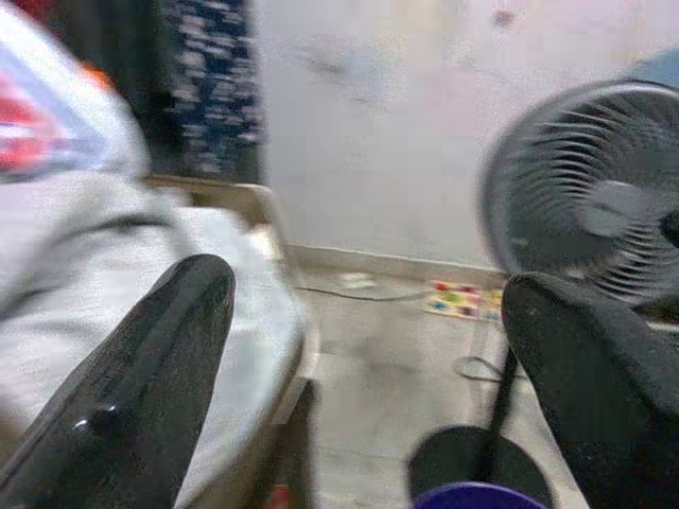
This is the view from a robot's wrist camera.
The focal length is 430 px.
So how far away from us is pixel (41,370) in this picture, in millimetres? Close to 206 mm.
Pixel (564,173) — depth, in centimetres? I'd estimate 47.6 cm.
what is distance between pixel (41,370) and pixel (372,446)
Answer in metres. Estimated: 0.852 m.
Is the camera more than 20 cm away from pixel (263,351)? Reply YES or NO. YES.
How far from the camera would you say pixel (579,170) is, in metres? Approximately 0.472 m.
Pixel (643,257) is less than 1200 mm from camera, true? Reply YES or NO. YES.
